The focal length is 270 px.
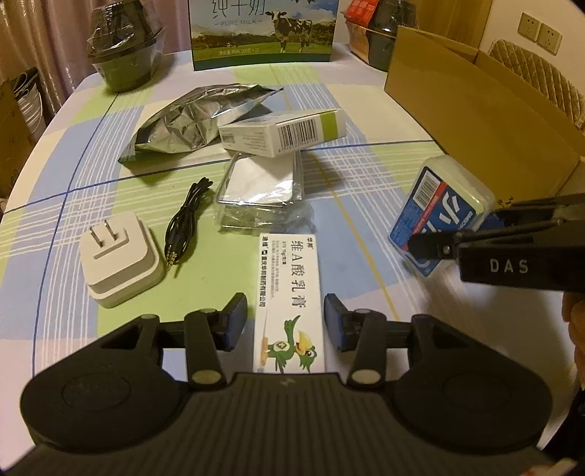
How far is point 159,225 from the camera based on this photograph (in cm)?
22.0

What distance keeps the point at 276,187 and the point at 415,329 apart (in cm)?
15.0

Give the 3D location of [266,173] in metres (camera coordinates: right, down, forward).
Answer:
(-0.019, -0.048, 0.214)

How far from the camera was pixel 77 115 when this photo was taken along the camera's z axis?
33.5 centimetres

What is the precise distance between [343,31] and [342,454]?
31.14 inches

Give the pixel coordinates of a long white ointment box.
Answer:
(289, 304)

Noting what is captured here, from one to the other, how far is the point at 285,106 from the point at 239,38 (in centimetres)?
20.2

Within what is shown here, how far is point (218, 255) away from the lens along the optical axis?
0.207 m

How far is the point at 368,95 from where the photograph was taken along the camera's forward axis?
402mm

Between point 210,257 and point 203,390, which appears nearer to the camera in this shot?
point 203,390

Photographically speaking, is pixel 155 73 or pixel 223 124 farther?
pixel 155 73

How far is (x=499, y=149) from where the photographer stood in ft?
0.745

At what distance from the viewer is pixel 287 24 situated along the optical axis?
39.6 cm

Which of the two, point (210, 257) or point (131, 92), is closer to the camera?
point (210, 257)

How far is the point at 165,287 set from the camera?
0.606ft

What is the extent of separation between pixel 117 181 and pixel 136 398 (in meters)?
0.269

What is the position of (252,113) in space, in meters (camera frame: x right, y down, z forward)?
(-0.049, -0.154, 0.327)

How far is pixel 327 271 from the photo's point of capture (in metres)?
0.205
